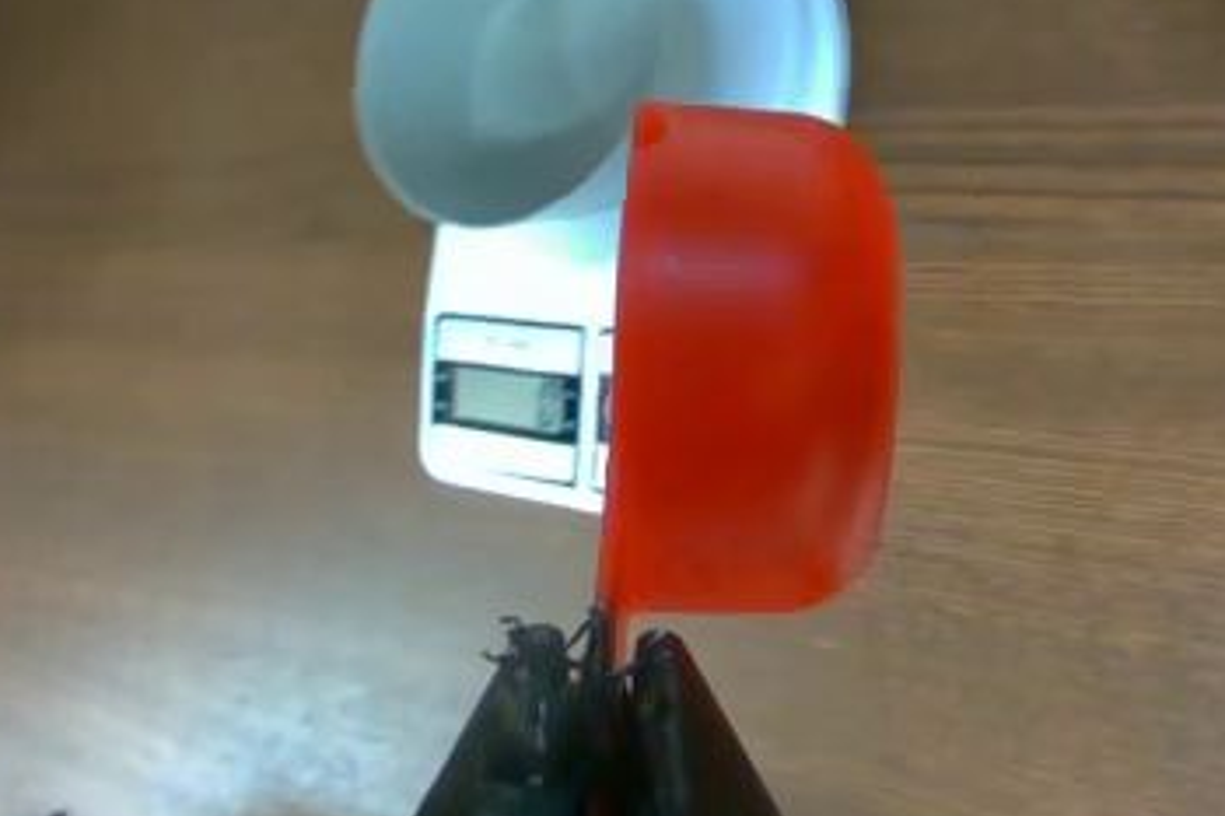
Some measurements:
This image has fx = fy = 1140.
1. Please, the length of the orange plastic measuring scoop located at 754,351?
It's about 4.5 centimeters long.
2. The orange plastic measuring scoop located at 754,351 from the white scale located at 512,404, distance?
It's about 32.0 centimeters.
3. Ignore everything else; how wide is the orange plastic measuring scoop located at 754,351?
It measures about 2.4 centimeters.
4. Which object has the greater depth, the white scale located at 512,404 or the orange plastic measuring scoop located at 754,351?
The white scale is farther.
